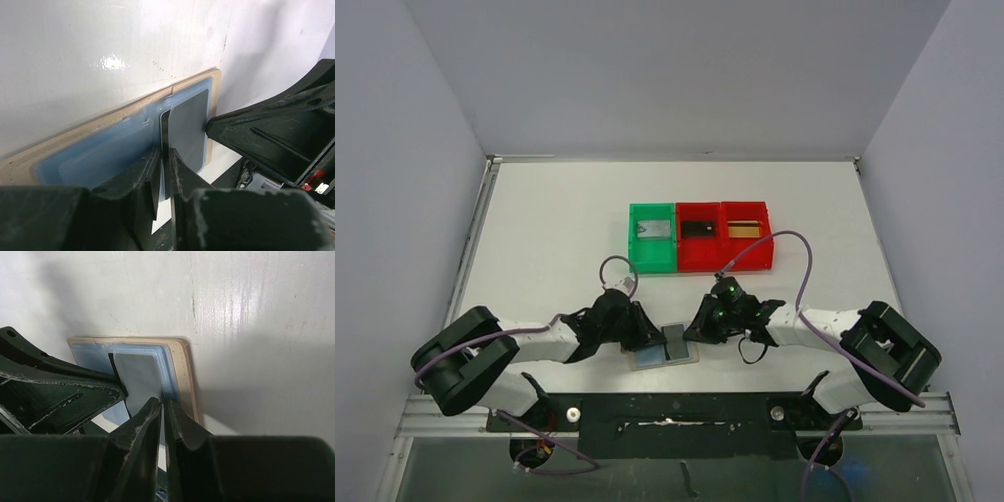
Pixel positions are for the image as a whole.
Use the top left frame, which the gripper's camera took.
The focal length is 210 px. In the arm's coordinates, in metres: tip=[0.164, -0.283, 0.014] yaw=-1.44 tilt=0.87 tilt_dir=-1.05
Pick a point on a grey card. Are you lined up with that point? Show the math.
Grey card: pixel (188, 125)
Going straight down, the gripper lands at: (158, 147)
Gap right in the picture ~ 0.032 m
Gap up in the picture ~ 0.005 m
Picture right, in the arm's axes = (cos(yaw), sin(yaw)) = (cos(-1.44), sin(-1.44)) = (0.130, -0.991)
Picture up, in the arm's axes = (-sin(yaw), cos(yaw)) = (0.991, 0.130)
Move = gap right * picture right + gap up * picture up = 0.032 * (0.130, -0.991) + 0.005 * (0.991, 0.130) = (0.009, -0.031) m
New position = tip + move = (0.164, -0.283) + (0.009, -0.031) = (0.173, -0.314) m
Length of the move = sqrt(0.009**2 + (-0.031)**2) = 0.032 m
Lined up (within 0.02 m)? 0.032 >= 0.02, so no
